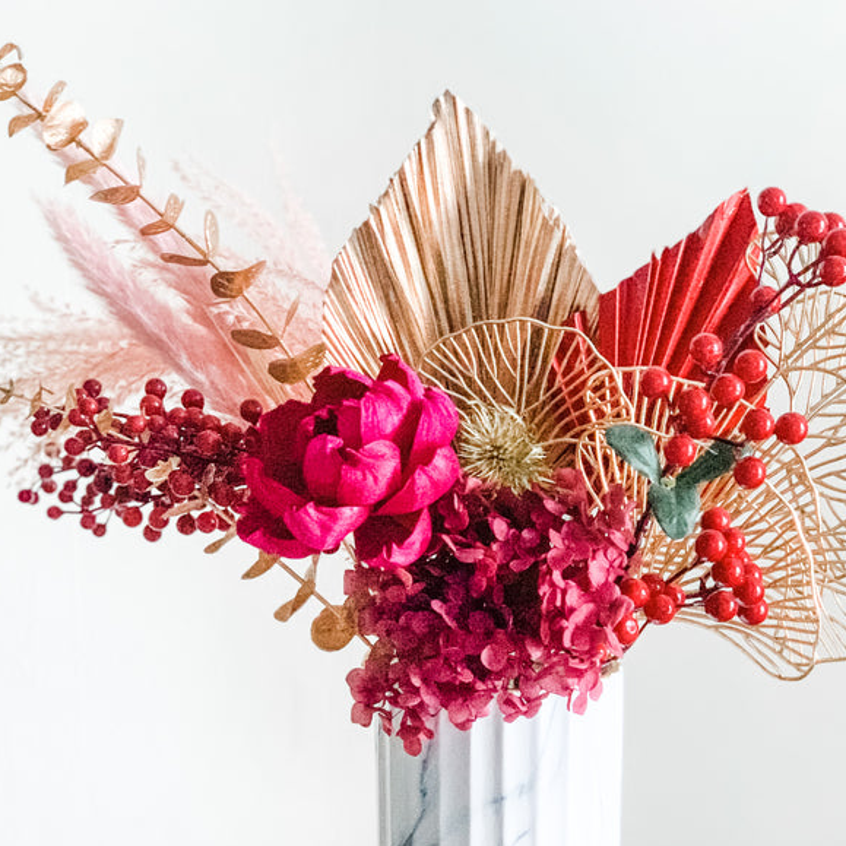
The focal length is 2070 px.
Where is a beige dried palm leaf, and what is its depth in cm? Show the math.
Location: (450, 250)
Opposite edges: (325, 338), (538, 192)
Span in the image = √((538 − 325)² + (338 − 192)²) = 258 px
True span ≈ 11.7 cm
Distance = focal length × true span ÷ span in the image = 2070 × 11.7 ÷ 258 = 93.9 cm
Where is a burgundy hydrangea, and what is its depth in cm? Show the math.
Location: (494, 608)
Opposite edges: (354, 707), (631, 512)
Span in the image = √((631 − 354)² + (707 − 512)²) = 339 px
True span ≈ 14.8 cm
Distance = focal length × true span ÷ span in the image = 2070 × 14.8 ÷ 339 = 90.4 cm
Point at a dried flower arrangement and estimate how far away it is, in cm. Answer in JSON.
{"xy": [497, 420], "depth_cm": 93.4}
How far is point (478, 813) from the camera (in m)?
0.970
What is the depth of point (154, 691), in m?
1.196
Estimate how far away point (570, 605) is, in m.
0.881
